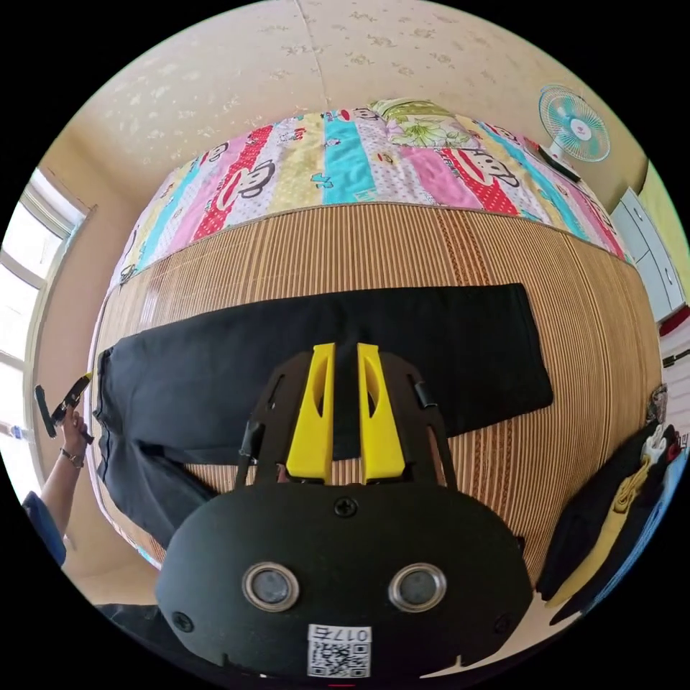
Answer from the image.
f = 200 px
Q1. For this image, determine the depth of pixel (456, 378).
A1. 24.7cm

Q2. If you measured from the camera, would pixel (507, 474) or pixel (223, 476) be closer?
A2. pixel (507, 474)

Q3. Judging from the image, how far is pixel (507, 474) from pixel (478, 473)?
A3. 5.5cm

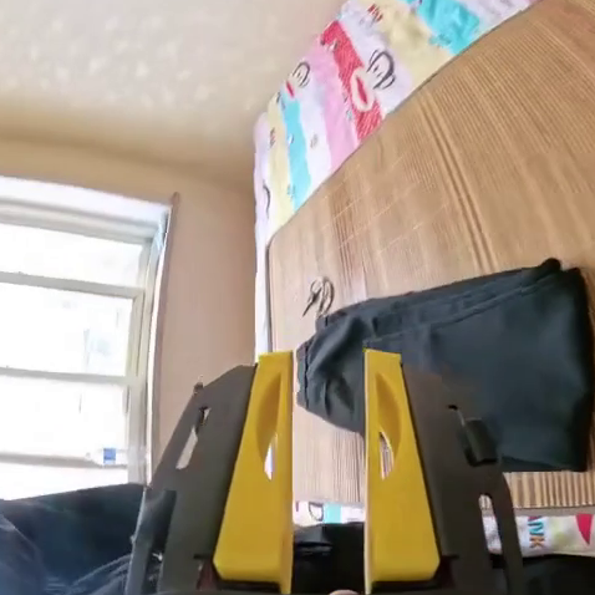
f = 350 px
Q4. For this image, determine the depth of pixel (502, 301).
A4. 46.0cm

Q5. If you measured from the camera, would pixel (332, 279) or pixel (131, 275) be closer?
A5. pixel (332, 279)

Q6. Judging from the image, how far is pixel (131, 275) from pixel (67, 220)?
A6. 49.3cm

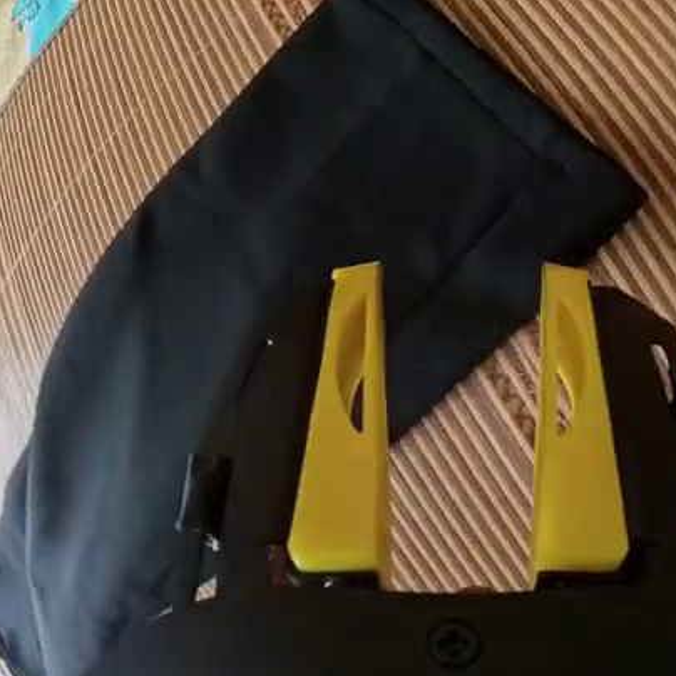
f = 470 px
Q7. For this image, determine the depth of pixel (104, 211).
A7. 32.8cm

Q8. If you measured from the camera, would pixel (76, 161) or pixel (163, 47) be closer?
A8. pixel (163, 47)

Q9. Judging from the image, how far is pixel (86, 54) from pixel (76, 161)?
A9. 9.7cm

